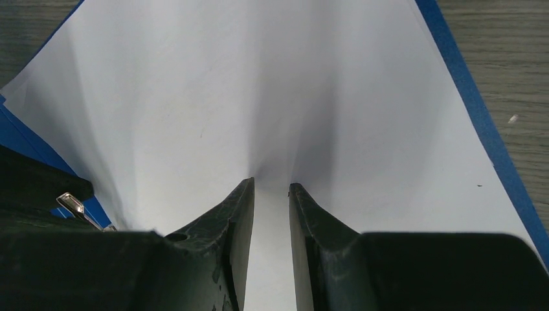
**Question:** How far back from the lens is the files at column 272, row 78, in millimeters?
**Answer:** Approx. 133 millimeters.

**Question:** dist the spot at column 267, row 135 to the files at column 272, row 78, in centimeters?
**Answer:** Approx. 2.9 centimeters.

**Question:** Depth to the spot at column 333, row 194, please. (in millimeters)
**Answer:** Approx. 146 millimeters.

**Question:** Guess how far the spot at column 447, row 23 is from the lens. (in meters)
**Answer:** Approx. 0.110 meters.

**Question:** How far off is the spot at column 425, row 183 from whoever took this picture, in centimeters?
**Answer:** Approx. 13.3 centimeters.

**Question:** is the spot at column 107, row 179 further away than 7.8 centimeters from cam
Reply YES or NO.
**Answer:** YES.

